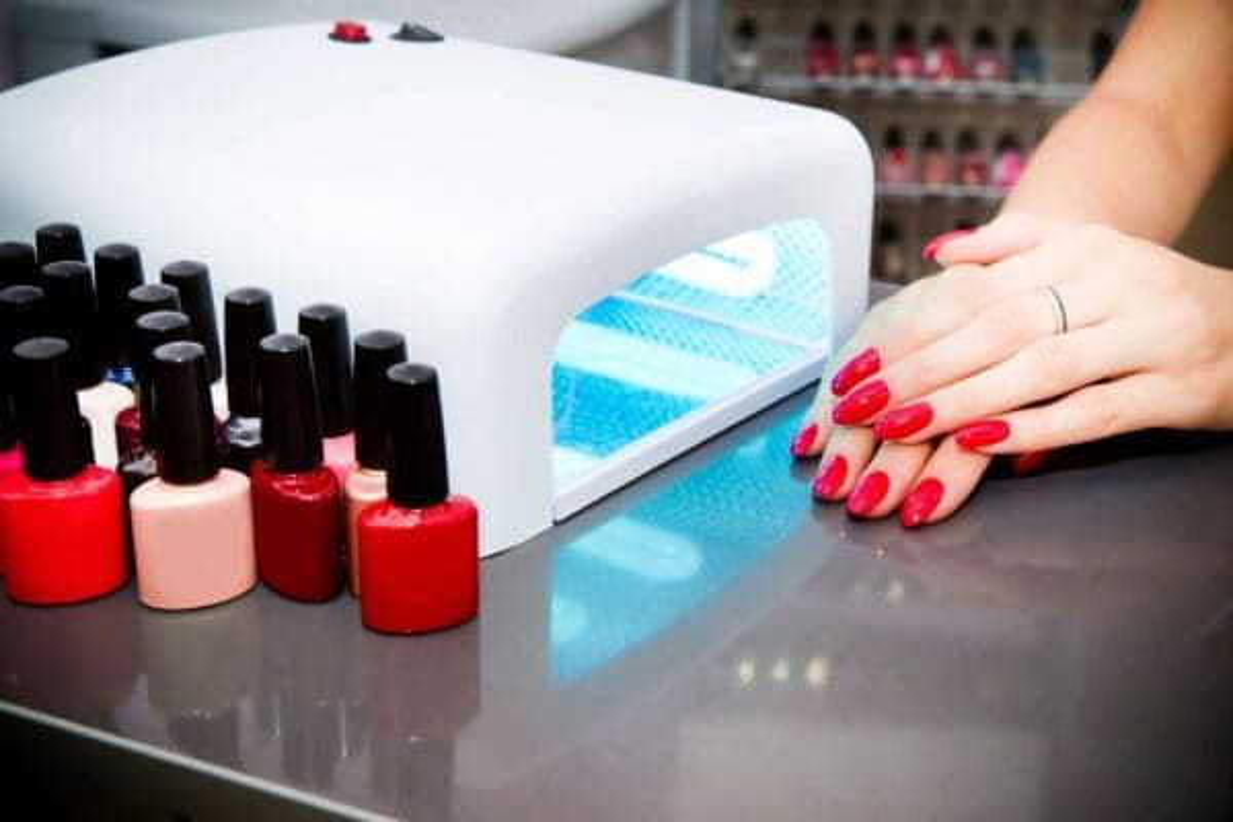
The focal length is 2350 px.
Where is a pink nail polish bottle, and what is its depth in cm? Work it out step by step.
Pixel: (190, 498)
Edge pixels: (179, 344), (198, 607)
Size in pixels = sqrt((198 - 179)**2 + (607 - 344)**2) = 264 px
Real size ~ 7.0 cm
Distance from the camera = focal length * real size / size in pixels = 2350 * 7.0 / 264 = 62.3 cm
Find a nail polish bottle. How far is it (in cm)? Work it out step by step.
Pixel: (418, 522)
Edge pixels: (416, 366), (420, 631)
Size in pixels = sqrt((420 - 416)**2 + (631 - 366)**2) = 265 px
Real size ~ 7.0 cm
Distance from the camera = focal length * real size / size in pixels = 2350 * 7.0 / 265 = 62.1 cm
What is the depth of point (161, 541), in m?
0.627
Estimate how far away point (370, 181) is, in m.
0.685
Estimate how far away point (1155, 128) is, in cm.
90.1
